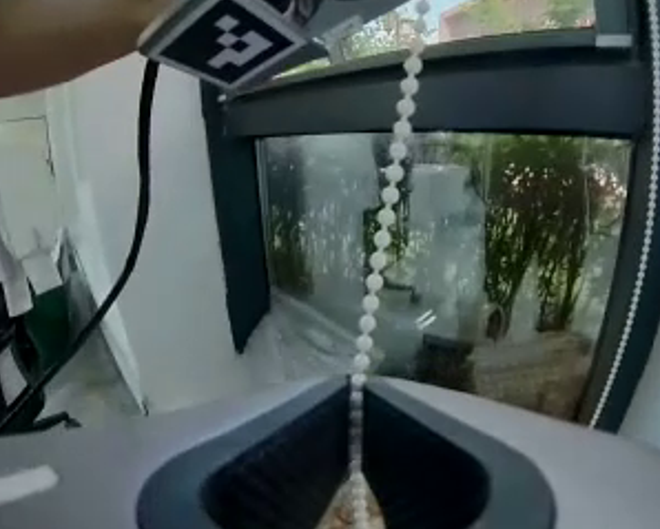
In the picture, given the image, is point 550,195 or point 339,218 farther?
point 339,218

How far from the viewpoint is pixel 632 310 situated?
0.25 metres

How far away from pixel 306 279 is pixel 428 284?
0.31 metres

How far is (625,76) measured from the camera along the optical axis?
0.20 meters

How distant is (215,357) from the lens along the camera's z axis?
80.9 cm

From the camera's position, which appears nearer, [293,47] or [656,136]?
[293,47]

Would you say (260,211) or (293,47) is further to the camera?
(260,211)

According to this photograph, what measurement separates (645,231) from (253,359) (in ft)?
2.79

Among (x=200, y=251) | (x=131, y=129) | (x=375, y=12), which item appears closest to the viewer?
(x=375, y=12)

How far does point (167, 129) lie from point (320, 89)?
0.34 m

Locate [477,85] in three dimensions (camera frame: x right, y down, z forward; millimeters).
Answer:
(154, -187, 298)

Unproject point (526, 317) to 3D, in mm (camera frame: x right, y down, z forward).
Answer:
(278, 82, 432)

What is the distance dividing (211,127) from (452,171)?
49.2 centimetres

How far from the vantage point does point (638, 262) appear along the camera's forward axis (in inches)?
9.24

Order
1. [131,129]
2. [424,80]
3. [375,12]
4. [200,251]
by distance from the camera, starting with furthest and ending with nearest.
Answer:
[200,251], [131,129], [424,80], [375,12]

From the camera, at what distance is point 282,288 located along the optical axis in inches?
32.83

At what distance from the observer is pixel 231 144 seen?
0.68 metres

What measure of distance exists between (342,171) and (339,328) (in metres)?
0.33

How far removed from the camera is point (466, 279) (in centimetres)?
48.4

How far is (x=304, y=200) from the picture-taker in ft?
2.25

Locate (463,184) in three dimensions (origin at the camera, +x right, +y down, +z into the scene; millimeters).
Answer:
(190, -111, 438)

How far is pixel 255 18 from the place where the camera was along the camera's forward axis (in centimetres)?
10.9

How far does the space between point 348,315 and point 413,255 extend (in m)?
0.21
